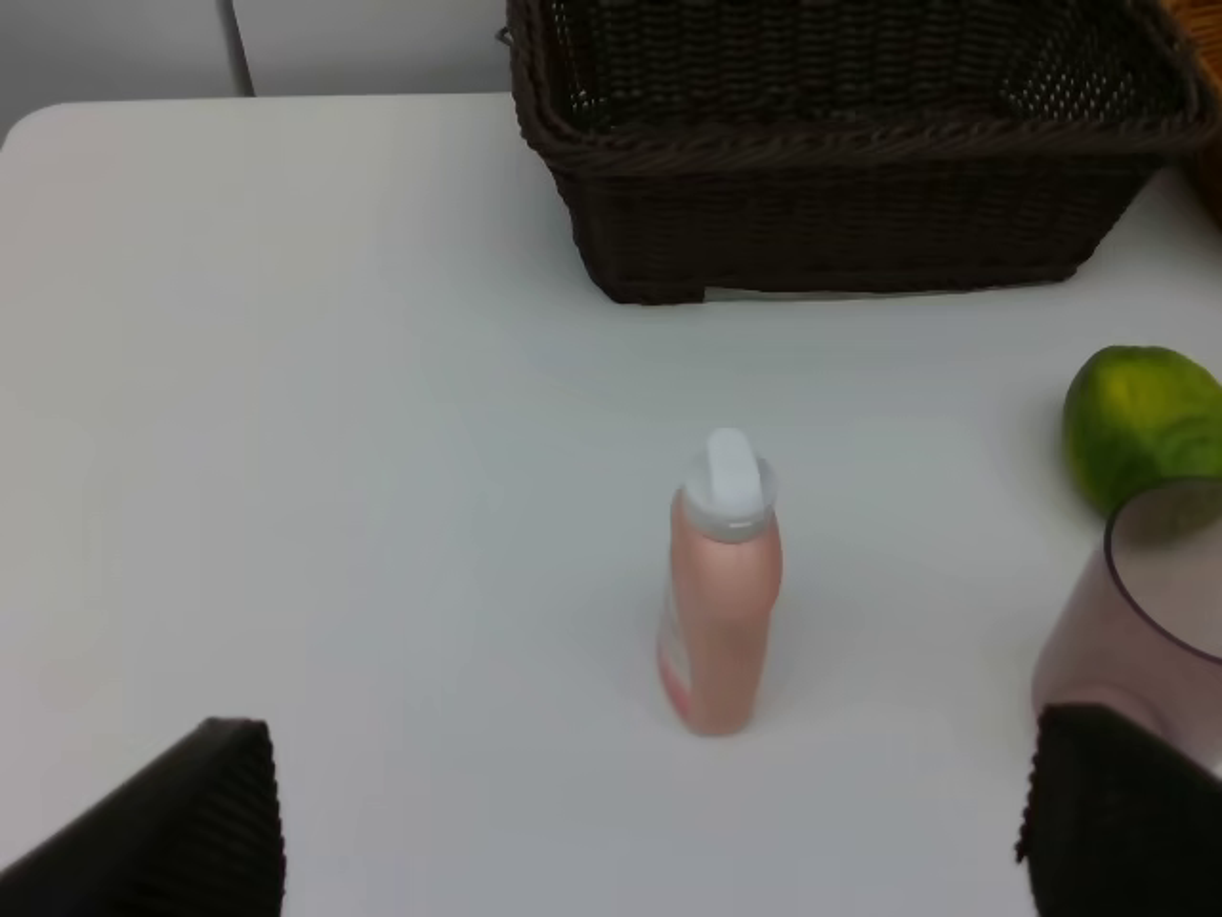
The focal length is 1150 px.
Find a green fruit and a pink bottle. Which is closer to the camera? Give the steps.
Green fruit: at (1142, 409), depth ≈ 43.6 cm
Pink bottle: at (722, 591), depth ≈ 34.1 cm
Compare the depths: 34.1 < 43.6
Closer: pink bottle
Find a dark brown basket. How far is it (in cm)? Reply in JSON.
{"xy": [739, 144], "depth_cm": 45.0}
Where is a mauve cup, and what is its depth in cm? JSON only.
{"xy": [1135, 644], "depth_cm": 33.4}
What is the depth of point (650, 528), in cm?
45.8
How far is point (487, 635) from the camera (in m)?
0.426
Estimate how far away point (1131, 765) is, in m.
0.103
